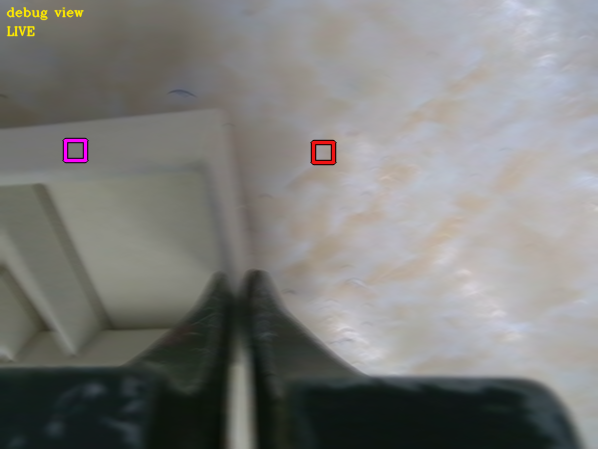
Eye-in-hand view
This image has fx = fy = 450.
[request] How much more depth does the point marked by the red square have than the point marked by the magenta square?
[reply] 5.2 cm.
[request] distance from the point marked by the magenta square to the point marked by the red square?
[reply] 8.4 cm.
